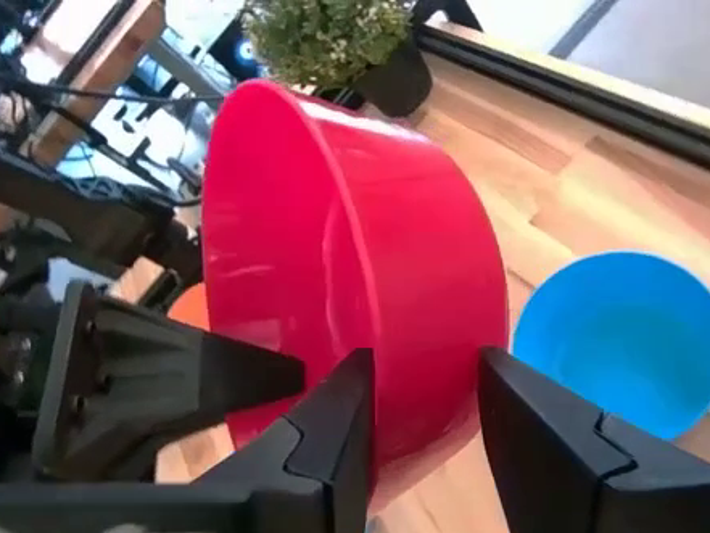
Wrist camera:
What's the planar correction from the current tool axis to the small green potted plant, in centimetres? Move 6.0 cm to the left and 9.4 cm up.
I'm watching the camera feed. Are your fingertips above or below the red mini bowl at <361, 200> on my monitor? In the picture, the fingertips are below the red mini bowl at <361, 200>.
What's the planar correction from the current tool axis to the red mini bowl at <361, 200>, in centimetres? Move 1.6 cm to the left and 3.7 cm up.
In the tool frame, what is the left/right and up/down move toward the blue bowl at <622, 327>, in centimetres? In the gripper frame, pointing the fingers straight at the blue bowl at <622, 327> calls for a shift of 14.2 cm to the right and 8.8 cm down.
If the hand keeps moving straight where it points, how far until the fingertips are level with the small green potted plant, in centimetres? 37.2 cm in the pointing direction.
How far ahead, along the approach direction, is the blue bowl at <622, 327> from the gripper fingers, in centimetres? 21.6 cm in the pointing direction.
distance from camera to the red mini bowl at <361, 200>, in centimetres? It's 9.9 cm away.
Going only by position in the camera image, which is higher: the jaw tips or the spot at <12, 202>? The spot at <12, 202> is higher in the camera image.
